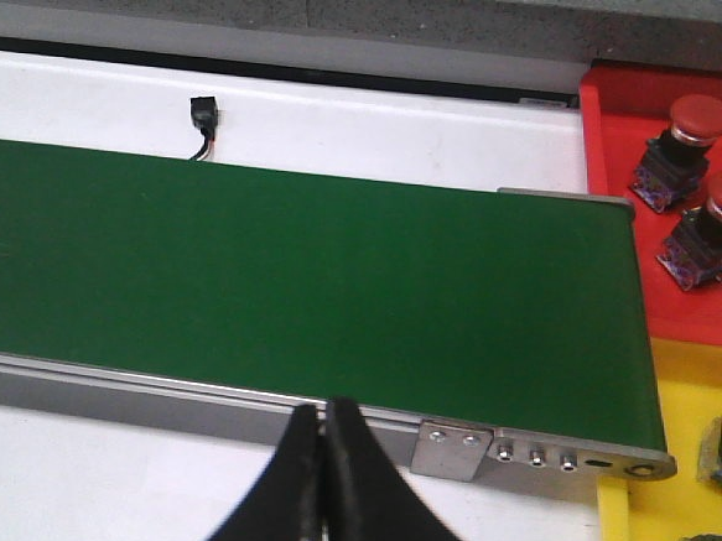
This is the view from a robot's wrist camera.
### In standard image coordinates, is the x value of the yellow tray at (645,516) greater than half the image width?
Yes

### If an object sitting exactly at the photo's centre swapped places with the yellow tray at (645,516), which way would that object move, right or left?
Right

